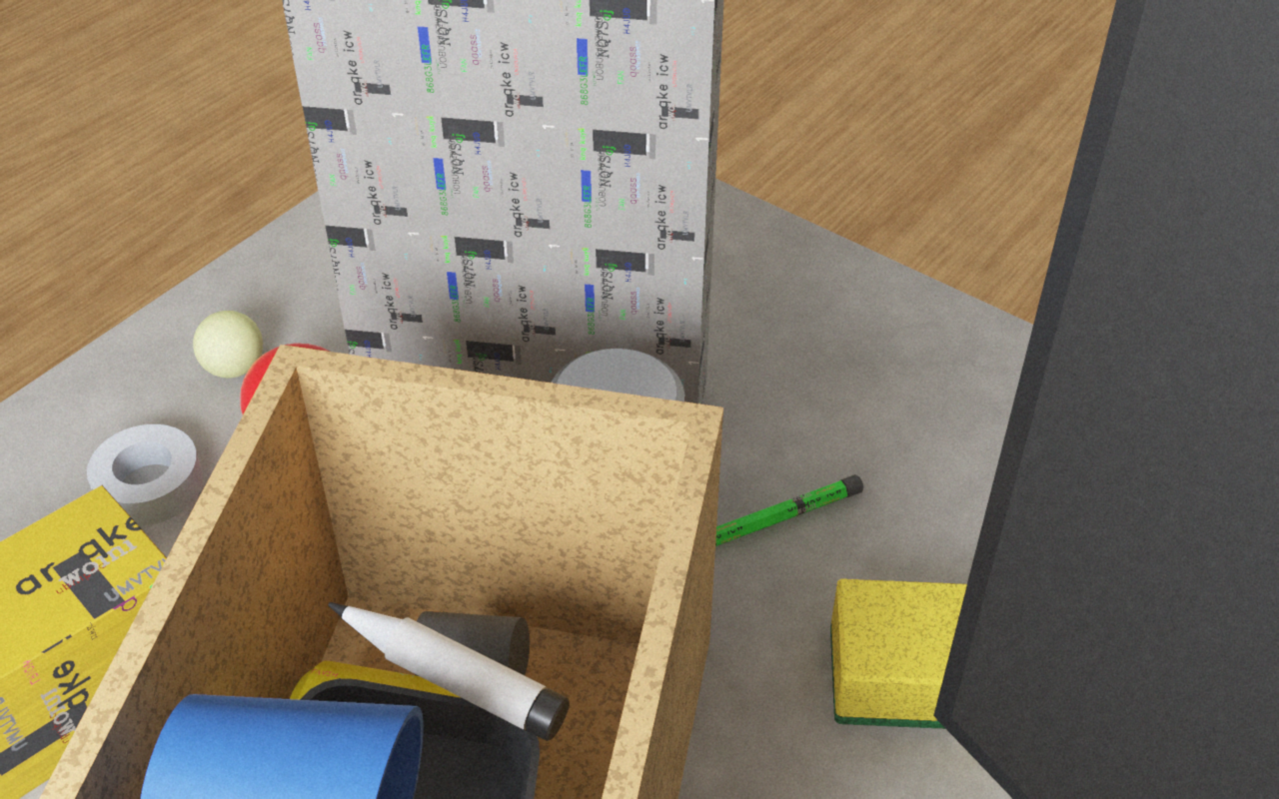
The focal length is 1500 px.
[INFO] which nearer the marker seen at [462, 671] vs the ball seen at [228, 344]: marker
[INFO] lens-to-pencil seen at [788, 509] distance (mm): 813
[INFO] the spot at [938, 642] distance from viewpoint (mm): 715
[INFO] camera depth of the spot at [545, 643] (mm): 760
[INFO] camera range to the spot at [295, 541] (mm): 691
[INFO] direct distance the ball seen at [228, 344]–the marker seen at [462, 671] (mm): 351
[INFO] the pencil seen at [788, 509] to the spot at [545, 643] dist (mm): 153
[INFO] the spot at [938, 642] distance from the spot at [254, 644] (mm): 316
